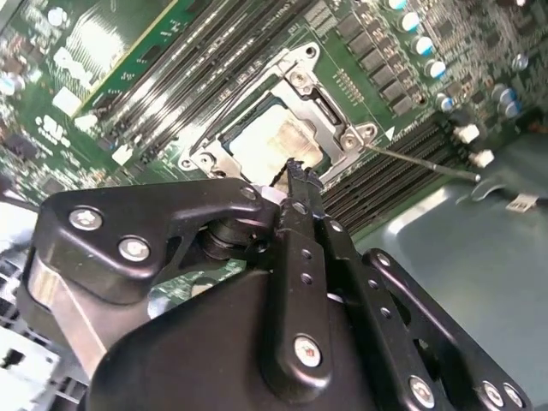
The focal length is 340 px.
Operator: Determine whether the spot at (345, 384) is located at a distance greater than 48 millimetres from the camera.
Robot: Yes
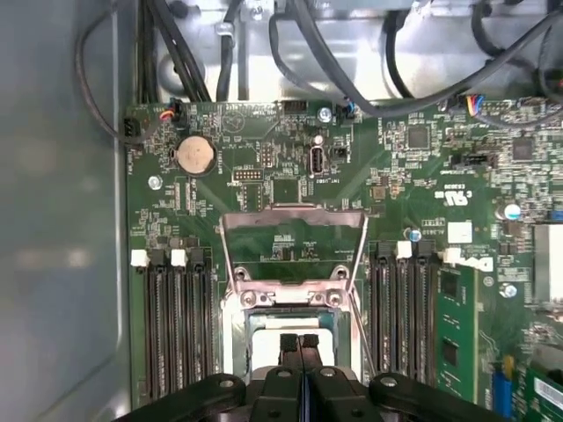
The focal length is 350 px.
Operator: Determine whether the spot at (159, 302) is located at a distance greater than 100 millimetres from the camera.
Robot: Yes
